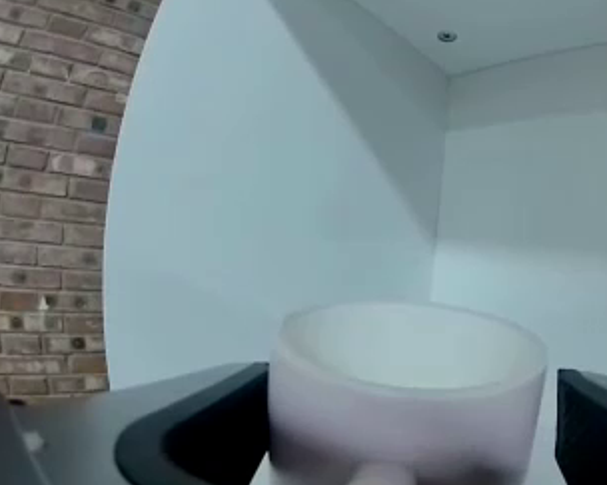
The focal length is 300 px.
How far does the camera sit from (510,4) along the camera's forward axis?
0.13 meters

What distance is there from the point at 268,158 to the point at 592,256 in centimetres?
21.9

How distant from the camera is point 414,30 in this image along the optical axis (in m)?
0.20

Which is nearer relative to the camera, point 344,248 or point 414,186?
point 344,248

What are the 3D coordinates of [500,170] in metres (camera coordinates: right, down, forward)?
(0.154, -0.059, 0.201)

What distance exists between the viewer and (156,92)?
0.14 m

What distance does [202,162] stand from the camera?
0.15m

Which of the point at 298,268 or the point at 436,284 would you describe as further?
the point at 436,284

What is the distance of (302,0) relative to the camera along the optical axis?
0.540ft

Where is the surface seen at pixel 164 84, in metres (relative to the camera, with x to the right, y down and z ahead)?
(-0.071, -0.073, 0.141)

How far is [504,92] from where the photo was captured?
0.644 feet

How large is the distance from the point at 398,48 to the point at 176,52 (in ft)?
0.54

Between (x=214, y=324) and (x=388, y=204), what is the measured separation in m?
0.14

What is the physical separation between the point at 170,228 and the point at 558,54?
0.958ft

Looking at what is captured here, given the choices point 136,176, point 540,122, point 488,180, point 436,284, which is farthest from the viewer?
point 436,284

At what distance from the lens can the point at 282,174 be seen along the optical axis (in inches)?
6.99

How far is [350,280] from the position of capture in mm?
210

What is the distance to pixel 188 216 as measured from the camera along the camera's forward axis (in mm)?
156

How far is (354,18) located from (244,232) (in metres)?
0.17

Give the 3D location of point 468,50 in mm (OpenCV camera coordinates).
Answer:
(127, -164, 198)

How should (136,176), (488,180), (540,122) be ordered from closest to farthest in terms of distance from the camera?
(136,176) < (540,122) < (488,180)

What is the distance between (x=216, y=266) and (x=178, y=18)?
12.7 centimetres

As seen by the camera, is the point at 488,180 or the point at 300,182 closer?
the point at 300,182
